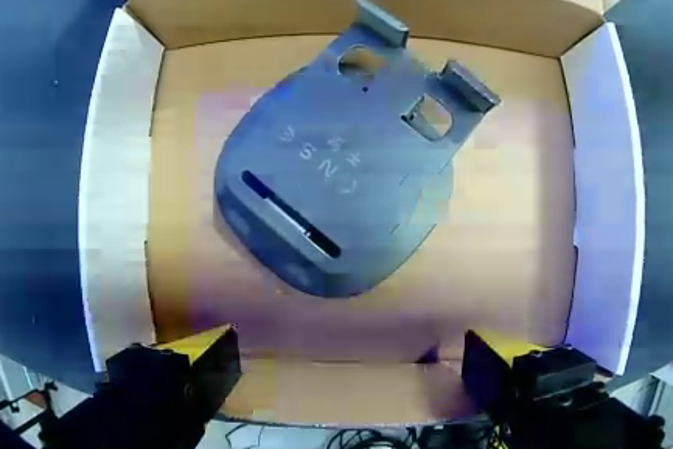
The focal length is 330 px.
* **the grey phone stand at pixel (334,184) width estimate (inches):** 2.7
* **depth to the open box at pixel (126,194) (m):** 0.110
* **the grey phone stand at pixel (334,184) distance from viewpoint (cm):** 9.9
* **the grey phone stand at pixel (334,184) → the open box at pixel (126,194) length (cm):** 8.6
